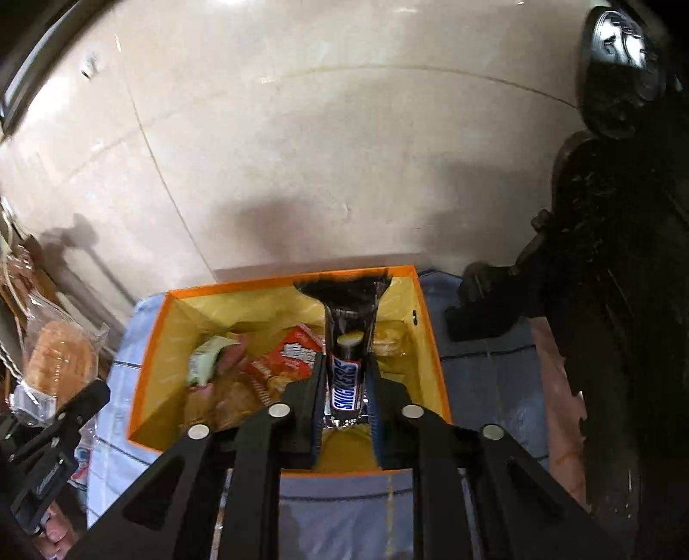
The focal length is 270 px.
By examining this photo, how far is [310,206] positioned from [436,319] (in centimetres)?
24.2

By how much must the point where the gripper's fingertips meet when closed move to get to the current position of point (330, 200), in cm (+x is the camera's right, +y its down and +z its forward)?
(-2.2, -14.2, 17.4)

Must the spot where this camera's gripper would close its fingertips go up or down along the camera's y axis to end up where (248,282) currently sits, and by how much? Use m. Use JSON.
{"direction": "up", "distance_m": 0.045}

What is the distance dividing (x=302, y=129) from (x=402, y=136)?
0.342 feet

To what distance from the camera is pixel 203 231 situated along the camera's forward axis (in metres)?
0.336

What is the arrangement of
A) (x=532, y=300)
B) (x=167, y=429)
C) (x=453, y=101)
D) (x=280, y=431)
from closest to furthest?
1. (x=280, y=431)
2. (x=453, y=101)
3. (x=167, y=429)
4. (x=532, y=300)

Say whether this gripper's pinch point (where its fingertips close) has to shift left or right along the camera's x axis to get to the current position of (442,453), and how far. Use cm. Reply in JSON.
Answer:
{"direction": "right", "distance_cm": 2.2}

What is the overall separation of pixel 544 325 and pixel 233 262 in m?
0.513

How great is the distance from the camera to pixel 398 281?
1.079 feet

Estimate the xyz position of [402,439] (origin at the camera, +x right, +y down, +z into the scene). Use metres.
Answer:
(0.016, 0.042, 0.066)

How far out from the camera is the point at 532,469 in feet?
0.138

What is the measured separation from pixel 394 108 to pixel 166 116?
0.839 ft

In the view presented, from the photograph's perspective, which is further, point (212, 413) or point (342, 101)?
point (212, 413)

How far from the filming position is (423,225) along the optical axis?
1.064 feet

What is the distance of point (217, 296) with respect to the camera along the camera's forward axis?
33.0 cm

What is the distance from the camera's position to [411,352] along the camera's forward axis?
0.339m

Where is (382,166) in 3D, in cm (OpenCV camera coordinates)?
(3.8, -13.5, 26.7)

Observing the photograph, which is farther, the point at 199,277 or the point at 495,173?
the point at 199,277

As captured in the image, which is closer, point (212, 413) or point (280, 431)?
point (280, 431)

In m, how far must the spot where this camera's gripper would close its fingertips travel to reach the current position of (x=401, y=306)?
0.236

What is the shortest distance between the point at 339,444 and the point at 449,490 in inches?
10.38

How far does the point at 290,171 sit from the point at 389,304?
0.689 feet

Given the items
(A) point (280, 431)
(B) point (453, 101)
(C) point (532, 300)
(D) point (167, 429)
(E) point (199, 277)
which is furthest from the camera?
(E) point (199, 277)

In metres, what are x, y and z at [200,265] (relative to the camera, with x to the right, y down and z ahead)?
(-0.242, -0.040, 0.390)

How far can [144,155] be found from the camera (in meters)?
0.235

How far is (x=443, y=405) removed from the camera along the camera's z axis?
0.723ft

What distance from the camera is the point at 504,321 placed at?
33.3 centimetres
